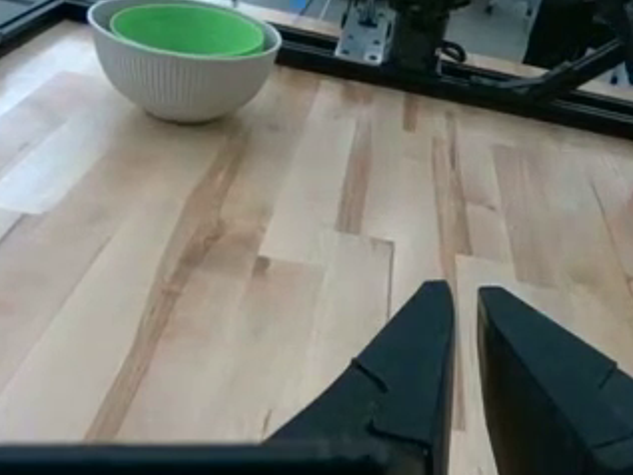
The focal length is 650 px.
Prompt: Distance of point [156, 252] from camera < 10 inches?
a: No b: Yes
Response: a: No

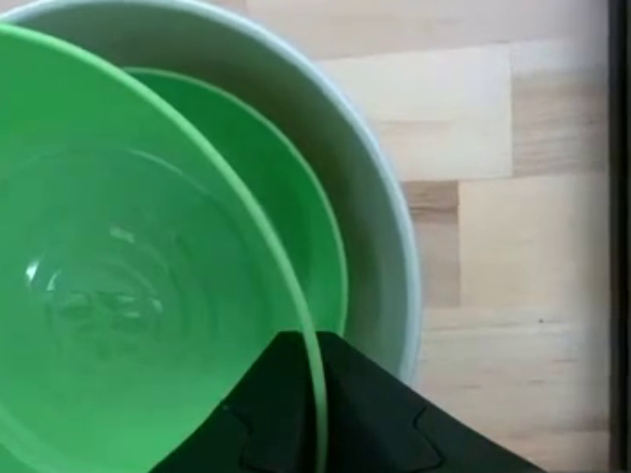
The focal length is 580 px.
Prompt: Distance of point [36, 450] from camera < 10 inches?
a: No b: Yes
Response: b: Yes

